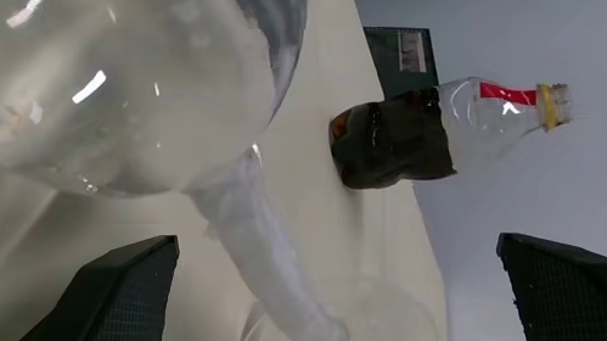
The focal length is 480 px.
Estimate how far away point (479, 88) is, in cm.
30.9
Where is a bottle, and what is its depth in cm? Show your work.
Pixel: (425, 134)
Opposite edges: (332, 155), (571, 102)
Size in the image = √((571 - 332)² + (155 - 102)²) = 245 px
Actual size ≈ 15.7 cm
Distance from the camera = focal length × actual size / size in the image = 480 × 15.7 / 245 = 30.8 cm
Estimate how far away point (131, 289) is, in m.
0.076
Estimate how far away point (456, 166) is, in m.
0.330
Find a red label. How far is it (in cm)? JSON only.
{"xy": [489, 91], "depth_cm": 30.8}
